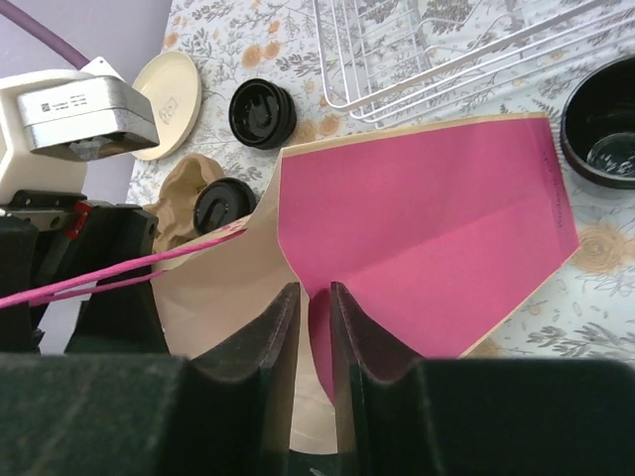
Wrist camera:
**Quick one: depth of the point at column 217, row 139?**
0.627 m

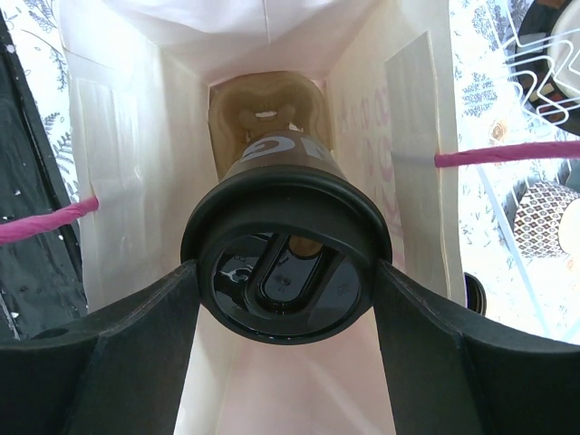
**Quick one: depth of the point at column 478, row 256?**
0.512 m

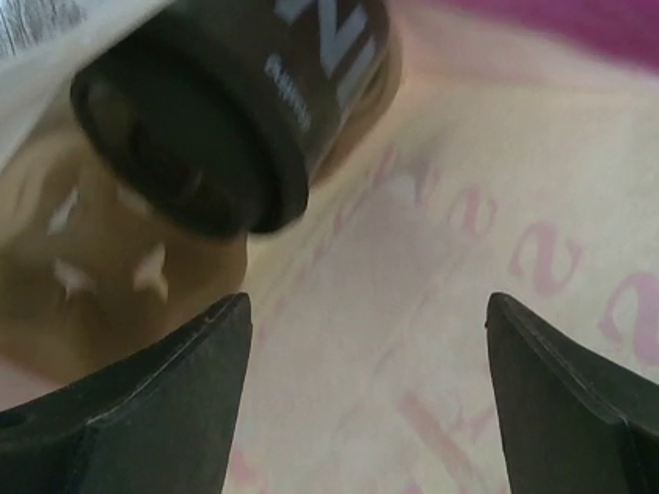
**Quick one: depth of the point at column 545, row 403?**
0.095 m

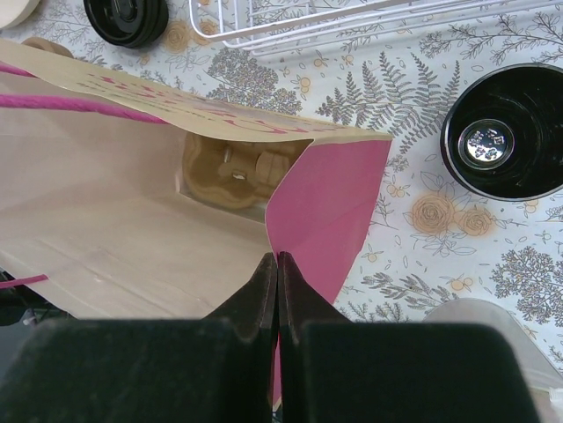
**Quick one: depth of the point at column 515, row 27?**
0.314 m

